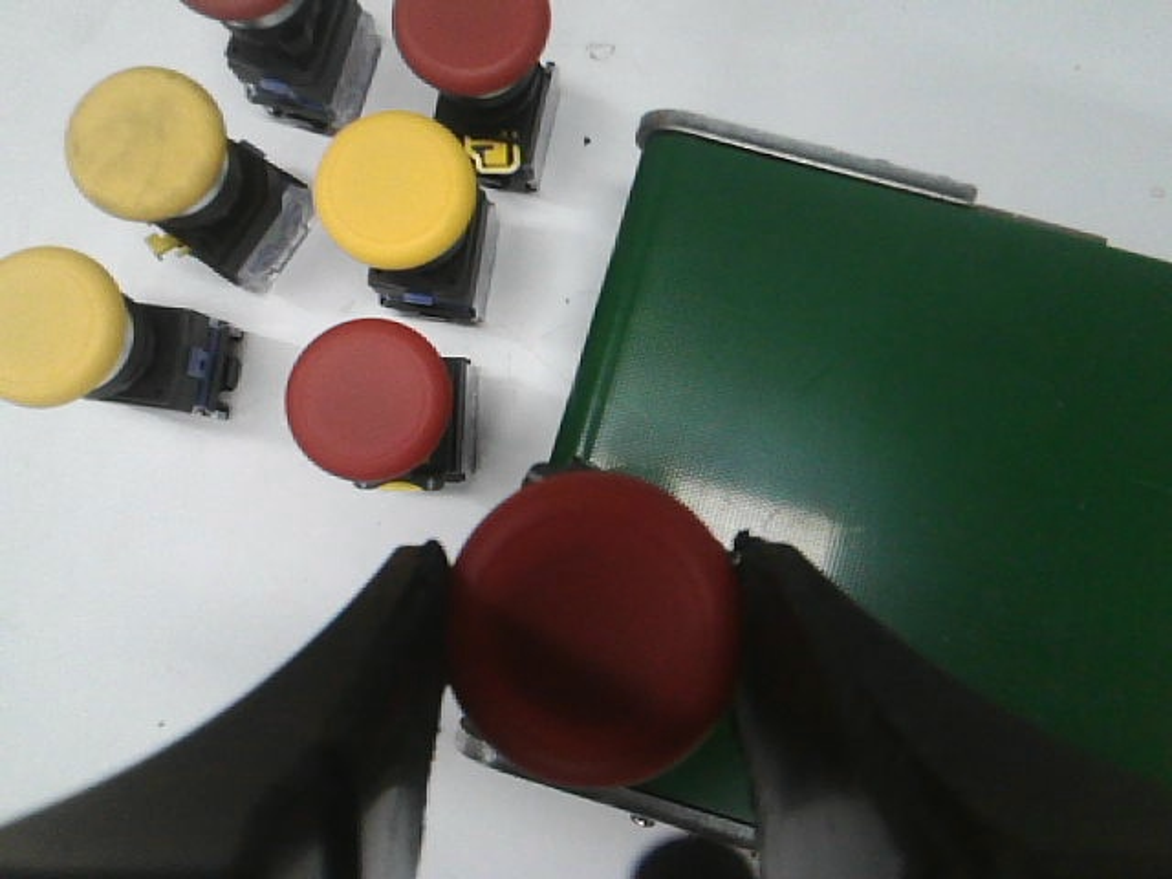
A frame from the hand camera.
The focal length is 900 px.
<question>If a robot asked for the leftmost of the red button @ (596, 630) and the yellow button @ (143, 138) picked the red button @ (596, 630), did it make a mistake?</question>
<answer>Yes.</answer>
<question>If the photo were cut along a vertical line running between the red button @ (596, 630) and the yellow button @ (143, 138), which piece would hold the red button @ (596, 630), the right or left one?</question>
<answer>Right.</answer>
